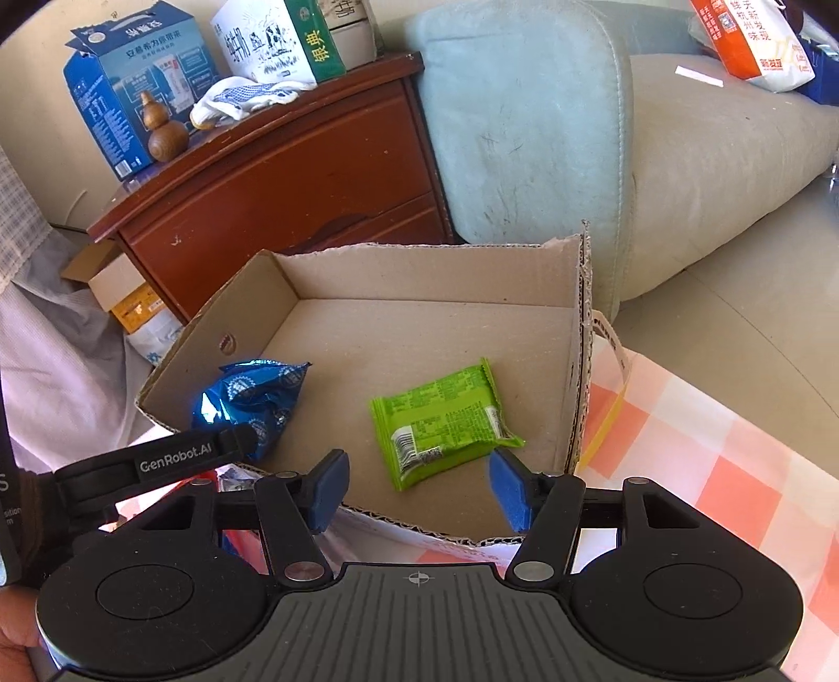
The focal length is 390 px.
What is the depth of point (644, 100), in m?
0.42
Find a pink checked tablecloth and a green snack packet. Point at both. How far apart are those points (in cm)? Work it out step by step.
Pink checked tablecloth: at (708, 462), depth ≈ 18.8 cm
Green snack packet: at (441, 425), depth ≈ 23.6 cm
Offset across the image ≈ 16.7 cm
Depth offset = 23.6 - 18.8 = 4.8 cm
Total distance = √(offset across the image² + depth offset²) = √(16.7² + 4.8²) = 17.4 cm
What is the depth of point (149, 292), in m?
0.57
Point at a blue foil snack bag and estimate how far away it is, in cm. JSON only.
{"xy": [252, 399], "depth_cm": 25.4}
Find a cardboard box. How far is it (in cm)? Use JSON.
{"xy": [420, 278], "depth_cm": 31.2}
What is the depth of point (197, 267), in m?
0.47
